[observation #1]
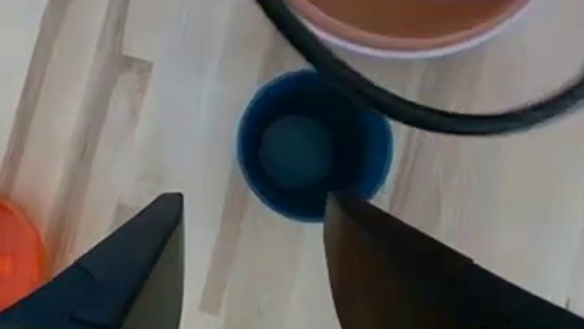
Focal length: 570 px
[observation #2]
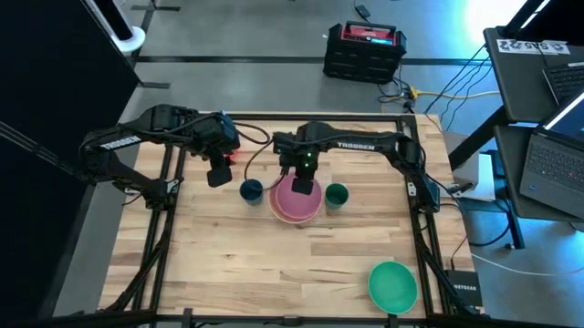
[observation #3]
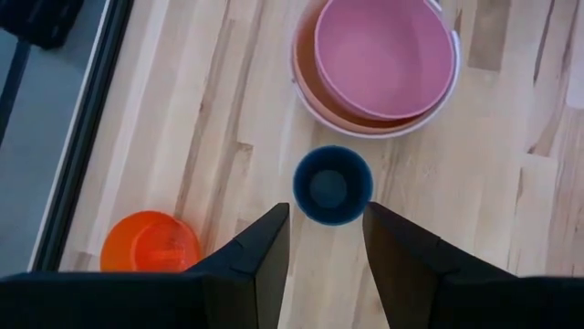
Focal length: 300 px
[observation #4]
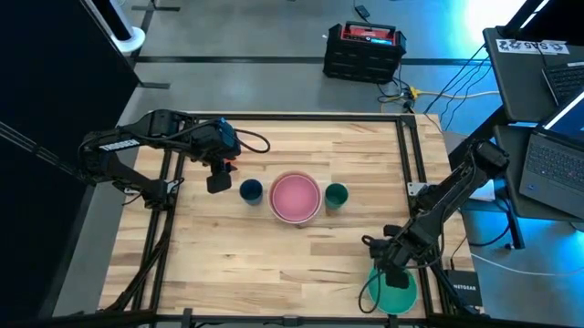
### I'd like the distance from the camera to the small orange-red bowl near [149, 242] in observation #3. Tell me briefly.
Approximately 40.1 centimetres.

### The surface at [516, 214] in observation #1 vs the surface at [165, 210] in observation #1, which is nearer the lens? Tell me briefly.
The surface at [165, 210] in observation #1 is nearer.

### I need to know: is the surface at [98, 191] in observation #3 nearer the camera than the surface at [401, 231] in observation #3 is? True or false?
false

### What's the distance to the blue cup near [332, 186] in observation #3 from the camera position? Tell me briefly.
Estimated at 38.2 centimetres.

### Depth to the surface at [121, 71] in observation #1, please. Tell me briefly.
Close to 38.5 centimetres.

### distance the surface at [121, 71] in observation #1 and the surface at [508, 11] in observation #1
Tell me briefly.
Roughly 24.3 centimetres.

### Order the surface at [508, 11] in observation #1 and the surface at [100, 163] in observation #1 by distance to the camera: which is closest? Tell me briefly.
The surface at [508, 11] in observation #1 is the nearer one.

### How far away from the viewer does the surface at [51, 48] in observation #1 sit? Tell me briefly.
It's roughly 38.0 centimetres from the lens.

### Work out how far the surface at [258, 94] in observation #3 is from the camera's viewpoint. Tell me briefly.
About 41.4 centimetres.

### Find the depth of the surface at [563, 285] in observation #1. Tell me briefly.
About 41.3 centimetres from the camera.

